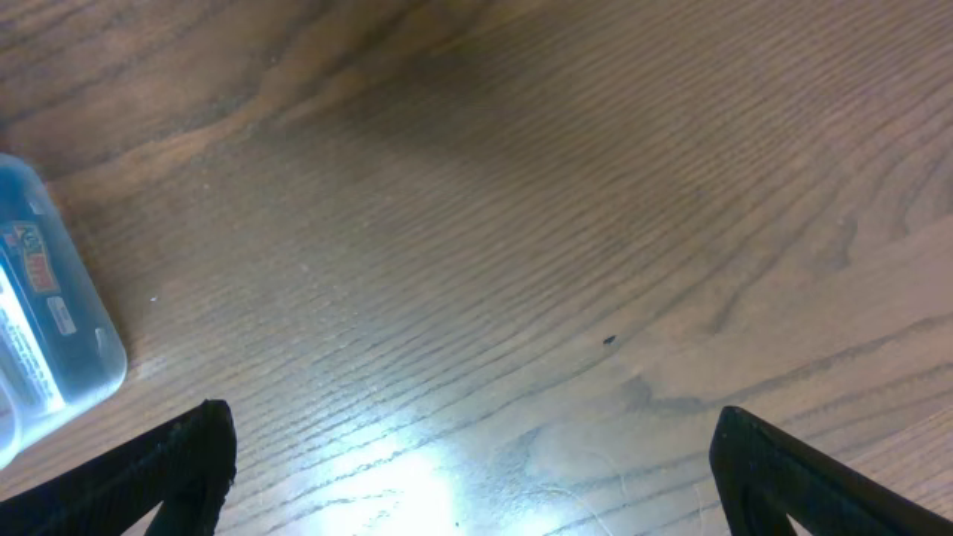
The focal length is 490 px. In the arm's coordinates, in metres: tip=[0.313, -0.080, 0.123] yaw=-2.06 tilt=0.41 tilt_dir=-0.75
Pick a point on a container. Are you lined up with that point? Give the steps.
Container: pixel (61, 344)
Where the gripper would land: (442, 331)
Offset right in the image ≈ -0.150 m
Offset up in the image ≈ 0.001 m
Image right, in the arm's axes = (cos(yaw), sin(yaw)) = (cos(-2.06), sin(-2.06)) = (-0.470, -0.883)
Image up, in the arm's axes = (-sin(yaw), cos(yaw)) = (0.883, -0.470)
Move = offset right × image right + offset up × image up = -0.150 × (-0.470, -0.883) + 0.001 × (0.883, -0.470) = (0.071, 0.132) m
Goal = tip + move = (0.313, -0.080) + (0.071, 0.132) = (0.384, 0.052) m
Length of the move = √(0.071² + 0.132²) = 0.150 m
Lined up (within 0.02 m)? 0.150 ≥ 0.02, so no
